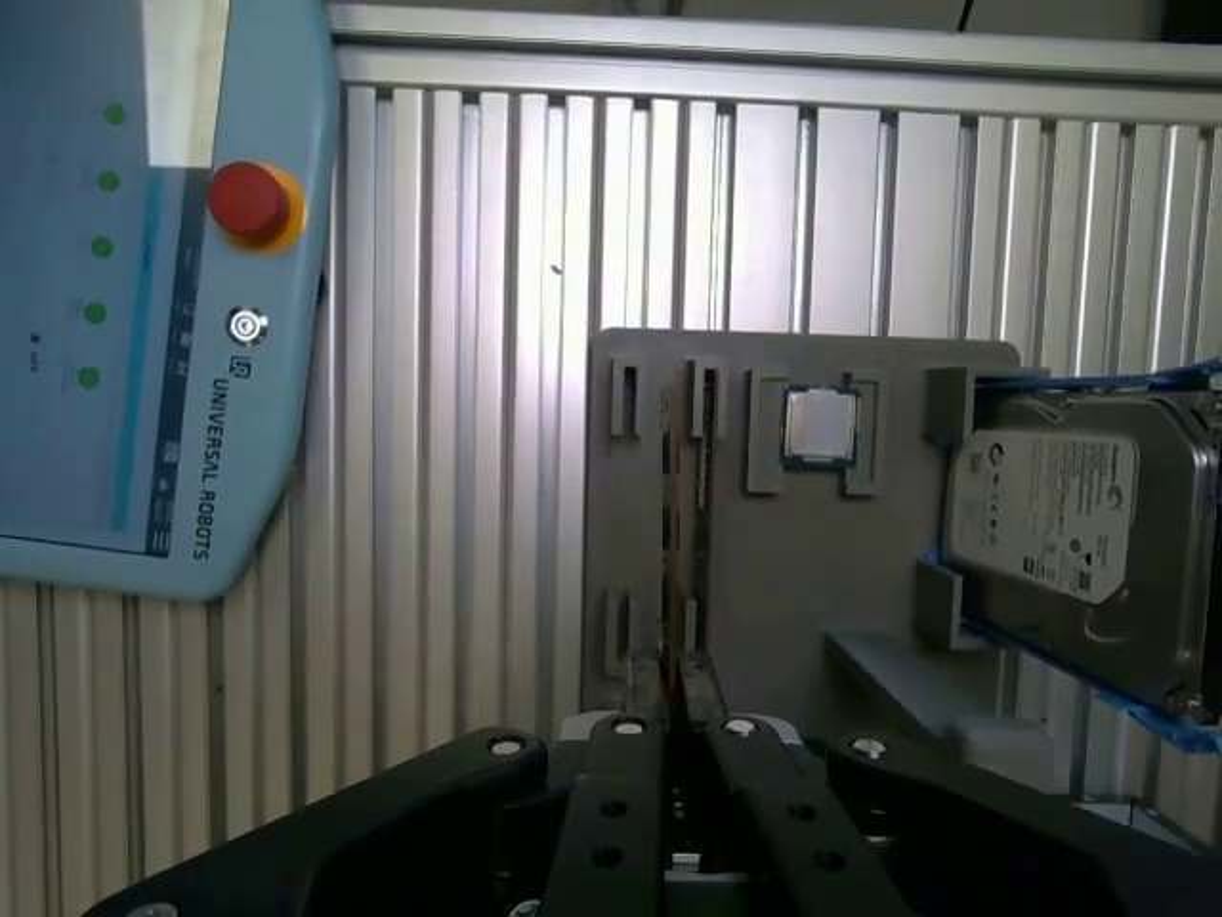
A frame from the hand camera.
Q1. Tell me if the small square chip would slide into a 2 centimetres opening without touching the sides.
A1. no

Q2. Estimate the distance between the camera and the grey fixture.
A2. 36.1 centimetres

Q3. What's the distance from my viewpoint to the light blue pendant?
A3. 31.9 centimetres

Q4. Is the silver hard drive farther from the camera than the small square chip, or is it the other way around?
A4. the small square chip

